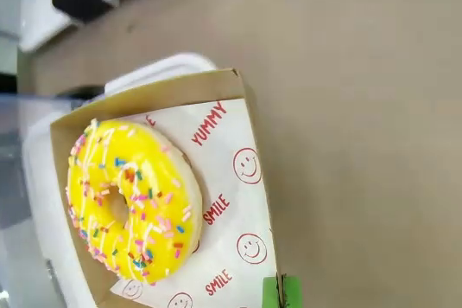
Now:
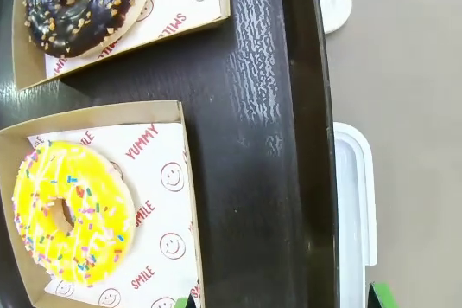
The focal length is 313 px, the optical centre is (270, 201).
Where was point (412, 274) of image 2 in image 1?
[324, 258]
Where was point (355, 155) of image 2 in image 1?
hidden
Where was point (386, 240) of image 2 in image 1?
[274, 205]
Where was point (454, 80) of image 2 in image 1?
out of view
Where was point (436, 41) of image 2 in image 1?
out of view
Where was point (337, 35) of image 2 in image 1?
out of view
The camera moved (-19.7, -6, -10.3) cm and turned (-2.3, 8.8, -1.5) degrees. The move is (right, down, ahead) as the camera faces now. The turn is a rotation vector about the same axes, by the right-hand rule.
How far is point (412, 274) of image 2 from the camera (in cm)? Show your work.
In image 1: (324, 258)
Lens distortion: too large to triangulate
Depth by eye: about 40.6 cm
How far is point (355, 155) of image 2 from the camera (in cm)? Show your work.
In image 1: hidden, so can't triangulate
Depth by eye: about 35.2 cm
